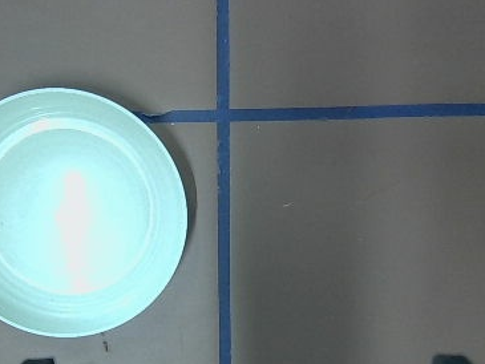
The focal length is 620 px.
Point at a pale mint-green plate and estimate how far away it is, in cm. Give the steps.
Location: (61, 207)
Opposite edges: (61, 89), (61, 336)
Span in pixels = 336 - 89 = 247 px
Actual span ≈ 19.7 cm
Distance from the camera = focal length × actual span / span in pixels = 620 × 19.7 / 247 = 49.4 cm
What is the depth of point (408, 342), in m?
0.523
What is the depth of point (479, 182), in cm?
49.7
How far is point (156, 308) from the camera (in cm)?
52.1
